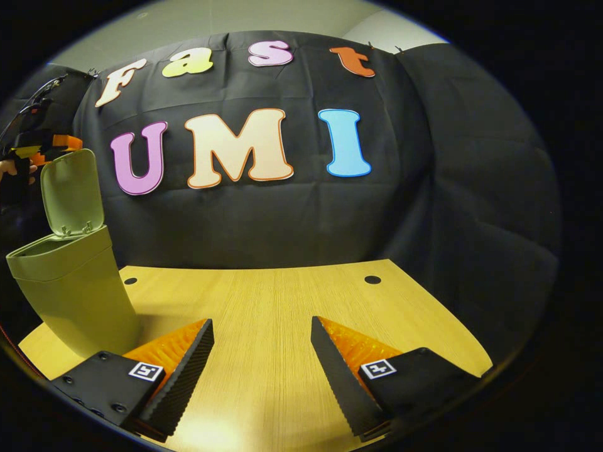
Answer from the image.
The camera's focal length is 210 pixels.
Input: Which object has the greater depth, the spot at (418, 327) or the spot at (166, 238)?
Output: Looks like the spot at (166, 238).
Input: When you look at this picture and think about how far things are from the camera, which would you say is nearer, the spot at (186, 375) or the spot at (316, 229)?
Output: The spot at (186, 375) is closer.
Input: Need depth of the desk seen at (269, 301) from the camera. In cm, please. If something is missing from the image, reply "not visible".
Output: Roughly 50.7 centimeters from the viewpoint.
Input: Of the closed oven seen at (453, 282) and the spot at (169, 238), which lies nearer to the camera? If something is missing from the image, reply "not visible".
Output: not visible
